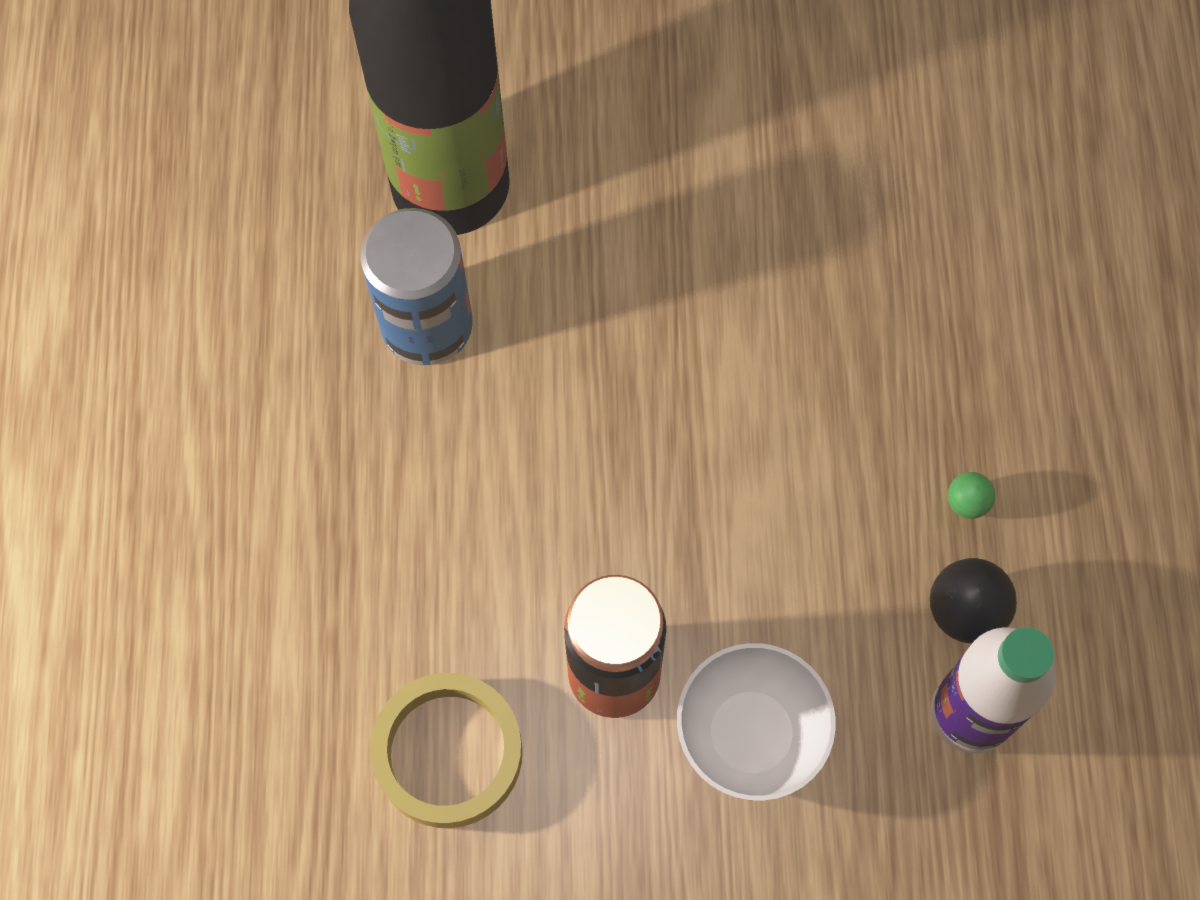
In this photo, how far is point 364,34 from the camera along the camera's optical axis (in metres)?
1.116

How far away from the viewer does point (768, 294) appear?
131.7cm

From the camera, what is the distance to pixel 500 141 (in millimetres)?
1266

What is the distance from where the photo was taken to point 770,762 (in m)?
1.199

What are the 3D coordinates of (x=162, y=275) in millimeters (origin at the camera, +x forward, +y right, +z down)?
(1324, -317, -127)

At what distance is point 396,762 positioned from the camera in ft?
3.951

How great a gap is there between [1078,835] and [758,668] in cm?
23.3

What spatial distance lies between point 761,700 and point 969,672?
0.166 meters

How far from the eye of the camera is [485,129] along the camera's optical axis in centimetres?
122.2

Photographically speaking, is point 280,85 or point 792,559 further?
point 280,85

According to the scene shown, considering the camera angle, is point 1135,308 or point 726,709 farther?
point 1135,308

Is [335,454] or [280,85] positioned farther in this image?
[280,85]

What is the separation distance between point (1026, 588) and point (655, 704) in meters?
0.266

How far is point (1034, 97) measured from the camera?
53.98 inches

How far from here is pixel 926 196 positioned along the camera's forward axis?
4.407 feet

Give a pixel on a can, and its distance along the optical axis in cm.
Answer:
(417, 285), 118.6 cm

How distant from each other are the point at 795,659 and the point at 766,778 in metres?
0.081

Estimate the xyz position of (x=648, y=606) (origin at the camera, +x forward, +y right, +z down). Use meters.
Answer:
(1.090, 0.029, 0.093)
